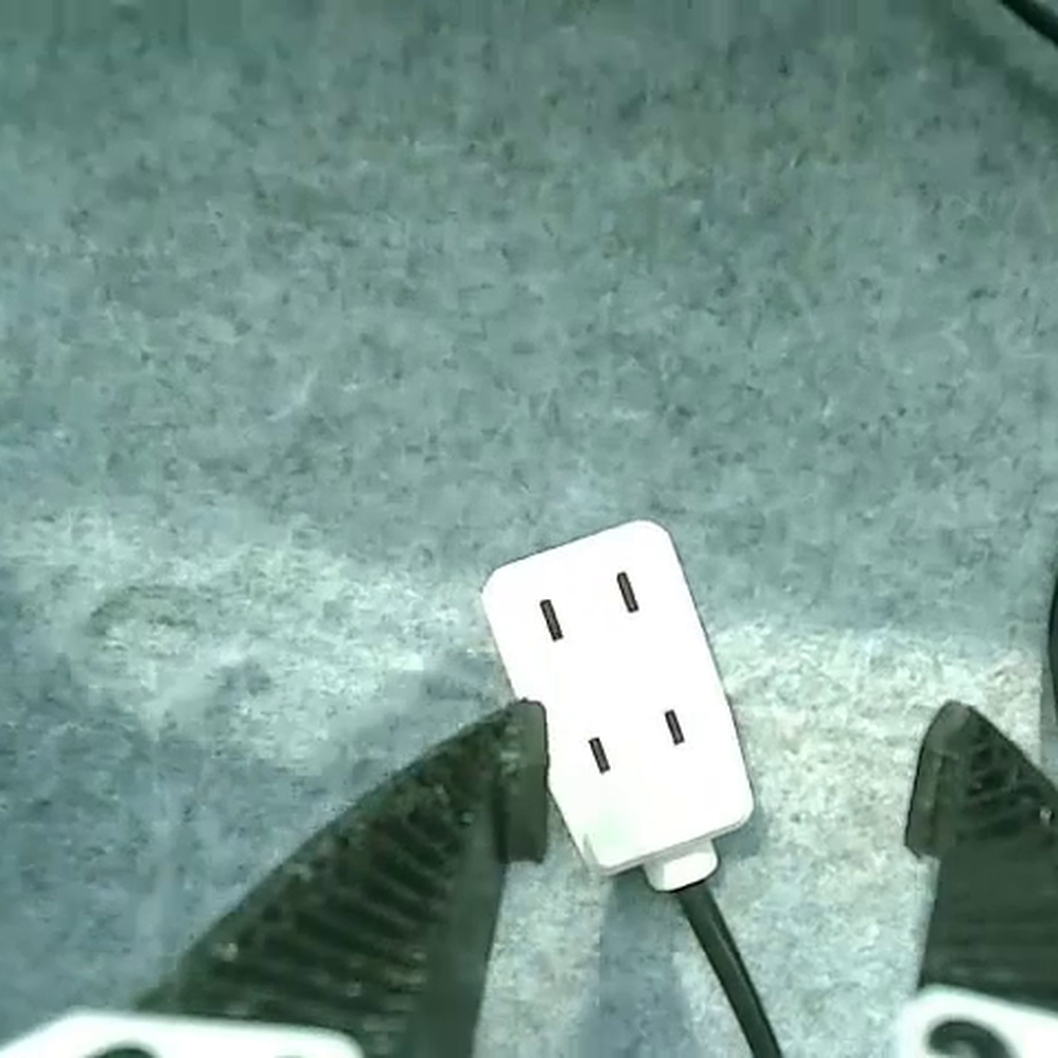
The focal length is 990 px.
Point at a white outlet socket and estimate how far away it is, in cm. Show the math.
Position in the image: (620, 673)
Endpoints: (567, 542), (686, 884)
Size in pixels = sqrt((686 - 567)^2 + (884 - 542)^2) = 362 px
Real size: about 5.8 cm
Depth = focal length * real size / size in pixels = 990 * 5.8 / 362 = 15.9 cm
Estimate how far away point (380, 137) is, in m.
0.17
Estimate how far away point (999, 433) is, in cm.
16.9
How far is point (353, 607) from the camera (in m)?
0.17
